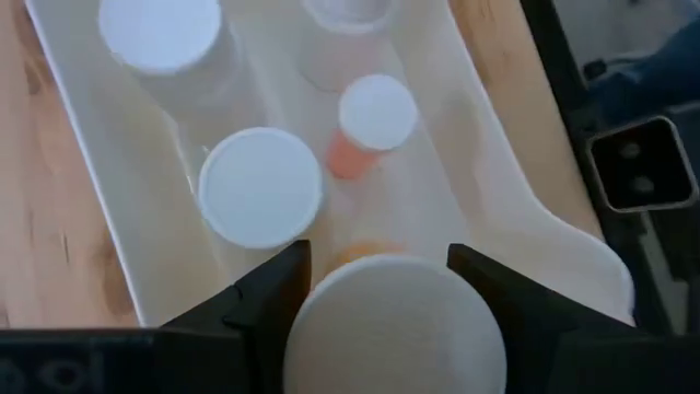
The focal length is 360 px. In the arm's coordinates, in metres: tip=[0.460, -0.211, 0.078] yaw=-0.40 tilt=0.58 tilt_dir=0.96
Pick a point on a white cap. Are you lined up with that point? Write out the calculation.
White cap: pixel (260, 181)
Spot straight below the gripper: (385, 261)
Offset right in the image ≈ -0.038 m
Offset up in the image ≈ 0.022 m
Image right, in the arm's axes = (cos(yaw), sin(yaw)) = (cos(-0.40), sin(-0.40)) = (0.921, -0.389)
Image up, in the arm's axes = (-sin(yaw), cos(yaw)) = (0.389, 0.921)
Move = offset right × image right + offset up × image up = -0.038 × (0.921, -0.389) + 0.022 × (0.389, 0.921) = (-0.026, 0.035) m
Goal = tip + move = (0.460, -0.211) + (-0.026, 0.035) = (0.434, -0.176) m
Length of the move = √((-0.026)² + 0.035²) = 0.044 m
Lined up (within 0.02 m)? 0.044 ≥ 0.02, so no
